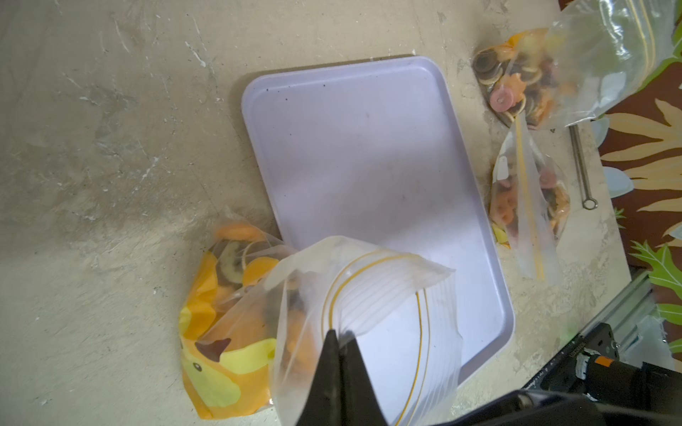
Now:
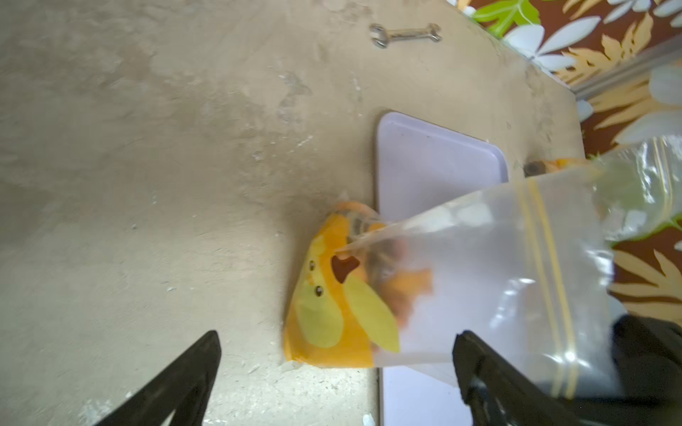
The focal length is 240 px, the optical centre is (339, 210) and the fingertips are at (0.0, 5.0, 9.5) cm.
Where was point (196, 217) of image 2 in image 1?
[41, 318]
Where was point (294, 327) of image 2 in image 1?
[192, 390]
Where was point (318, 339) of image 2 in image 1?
[217, 400]
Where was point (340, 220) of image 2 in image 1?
[210, 268]
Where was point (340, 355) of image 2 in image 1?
[238, 410]
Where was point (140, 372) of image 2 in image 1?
out of view
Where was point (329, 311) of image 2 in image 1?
[217, 379]
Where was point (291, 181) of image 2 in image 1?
[149, 225]
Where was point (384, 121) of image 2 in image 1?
[249, 96]
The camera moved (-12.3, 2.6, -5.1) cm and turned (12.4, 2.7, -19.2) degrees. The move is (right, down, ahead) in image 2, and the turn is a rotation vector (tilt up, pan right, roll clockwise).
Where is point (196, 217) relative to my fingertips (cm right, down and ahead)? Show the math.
Match in image 1: (41, 318)
Lens distortion: small
Corrected for the turn = (41, 318) rotated by (-12.4, -2.7, 19.2) degrees = (-49, 267)
Disparity in x = -49 - 196 = -245 px
Pixels from centre = -49 - 339 = -388 px
Depth = (focal length * move right - pixels from centre * move ahead) / disparity = (240 * (-12.3) - (-388) * (-5.1)) / (-245) = (-2952 - 1978.8) / (-245) = -4930.8 / (-245) = 20.1 cm
Right of the camera = (x - centre x) * depth / focal length = (196 - 339) * 20.1 / 240 = -12.0 cm
Down from the camera = (y - centre y) * depth / focal length = (217 - 210) * 20.1 / 240 = 0.6 cm
Offset = (right, down, depth) - fingertips = (-12.0, 0.6, 20.1) - (0.0, 5.0, 9.5) = (-12.0, -4.4, 10.6) cm
Is that point where the fingertips would close? no
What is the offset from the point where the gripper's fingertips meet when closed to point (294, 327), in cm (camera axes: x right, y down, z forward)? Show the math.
Match in image 1: (192, 390)
Lens distortion: small
Corrected for the turn = (192, 390) rotated by (-12.4, -2.7, 19.2) degrees = (71, 416)
Disparity in x = 71 - 294 = -223 px
Pixels from centre = 71 - 339 = -268 px
Depth = (focal length * move right - pixels from centre * move ahead) / disparity = (240 * (-12.3) - (-268) * (-5.1)) / (-223) = (-2952 - 1366.8) / (-223) = -4318.8 / (-223) = 19.4 cm
Right of the camera ~ -3.7 cm
Down from the camera ~ 8.9 cm
Offset = (right, down, depth) - fingertips = (-3.7, 8.9, 19.4) - (0.0, 5.0, 9.5) = (-3.7, 3.9, 9.9) cm
Is that point where the fingertips would close? no
